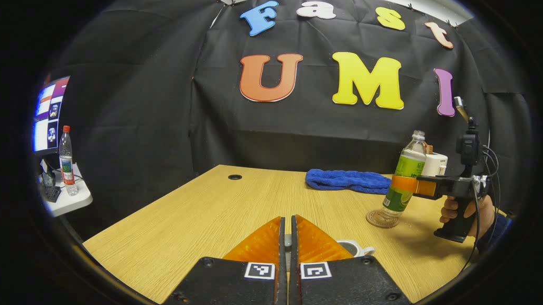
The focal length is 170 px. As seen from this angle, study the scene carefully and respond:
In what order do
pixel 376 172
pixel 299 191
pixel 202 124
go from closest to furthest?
pixel 299 191 < pixel 376 172 < pixel 202 124

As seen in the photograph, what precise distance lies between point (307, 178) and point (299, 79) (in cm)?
48.2

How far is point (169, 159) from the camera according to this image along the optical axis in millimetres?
704

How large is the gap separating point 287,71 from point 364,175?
1.983 ft

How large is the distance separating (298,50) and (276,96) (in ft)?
0.99

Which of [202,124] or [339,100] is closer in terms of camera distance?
[339,100]

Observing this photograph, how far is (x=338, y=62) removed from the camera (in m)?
0.61

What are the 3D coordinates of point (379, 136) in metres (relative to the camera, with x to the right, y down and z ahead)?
(0.447, -0.074, 0.591)

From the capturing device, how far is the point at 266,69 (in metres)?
0.71

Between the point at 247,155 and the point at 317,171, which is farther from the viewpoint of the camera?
the point at 247,155

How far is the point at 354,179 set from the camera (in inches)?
20.14

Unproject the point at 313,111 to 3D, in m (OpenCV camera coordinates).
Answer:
(0.172, -0.197, 0.663)

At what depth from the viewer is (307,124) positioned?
2.208 ft

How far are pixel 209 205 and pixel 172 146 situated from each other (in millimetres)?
493

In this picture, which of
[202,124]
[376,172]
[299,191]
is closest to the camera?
[299,191]

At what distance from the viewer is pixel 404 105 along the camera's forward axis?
531 millimetres

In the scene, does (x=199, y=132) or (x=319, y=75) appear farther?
(x=199, y=132)

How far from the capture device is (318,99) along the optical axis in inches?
25.76

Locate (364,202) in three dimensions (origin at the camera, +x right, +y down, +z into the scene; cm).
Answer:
(26.2, 16.6, 40.8)

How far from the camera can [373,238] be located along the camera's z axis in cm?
24.7

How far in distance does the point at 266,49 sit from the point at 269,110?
383 mm

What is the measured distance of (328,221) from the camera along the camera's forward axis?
33.5 centimetres

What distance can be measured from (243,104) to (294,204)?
547 mm
